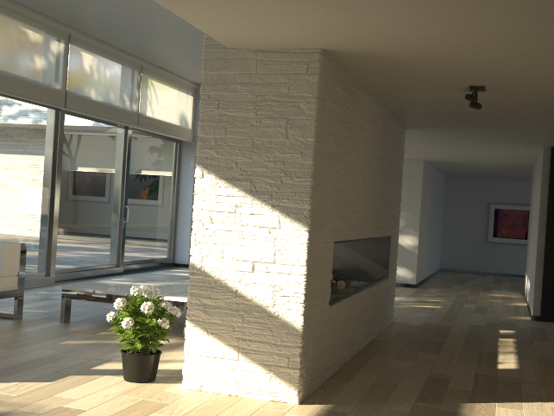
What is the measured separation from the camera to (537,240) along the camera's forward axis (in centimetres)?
866

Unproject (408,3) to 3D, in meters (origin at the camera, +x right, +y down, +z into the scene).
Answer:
(0.55, -0.85, 3.21)

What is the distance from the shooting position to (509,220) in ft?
51.2

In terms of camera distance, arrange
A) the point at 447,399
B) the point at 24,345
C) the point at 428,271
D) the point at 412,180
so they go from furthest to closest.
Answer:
the point at 428,271, the point at 412,180, the point at 24,345, the point at 447,399

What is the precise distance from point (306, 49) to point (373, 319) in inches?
118

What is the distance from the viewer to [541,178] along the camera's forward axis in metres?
8.61

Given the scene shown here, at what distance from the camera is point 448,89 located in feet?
17.2

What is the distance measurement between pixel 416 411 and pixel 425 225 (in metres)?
8.58

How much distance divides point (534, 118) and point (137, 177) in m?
6.59

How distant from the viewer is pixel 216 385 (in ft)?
14.2

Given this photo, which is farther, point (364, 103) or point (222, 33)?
point (364, 103)

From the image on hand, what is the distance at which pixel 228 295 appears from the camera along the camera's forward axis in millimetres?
4307

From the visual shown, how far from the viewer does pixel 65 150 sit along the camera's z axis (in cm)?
936

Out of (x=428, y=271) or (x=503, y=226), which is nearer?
(x=428, y=271)

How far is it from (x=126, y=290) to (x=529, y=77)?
361 centimetres

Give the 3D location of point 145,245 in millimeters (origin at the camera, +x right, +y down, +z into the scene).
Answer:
(-2035, 581, 11820)

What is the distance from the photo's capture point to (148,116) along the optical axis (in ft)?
36.5

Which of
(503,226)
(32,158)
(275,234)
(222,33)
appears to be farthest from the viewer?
(503,226)

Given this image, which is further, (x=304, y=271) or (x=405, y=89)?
(x=405, y=89)

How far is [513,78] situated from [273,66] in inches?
60.6

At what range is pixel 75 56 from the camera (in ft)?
30.1

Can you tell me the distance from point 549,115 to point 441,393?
265cm

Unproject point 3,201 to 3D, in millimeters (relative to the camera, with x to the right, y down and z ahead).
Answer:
(-2906, -69, 8129)
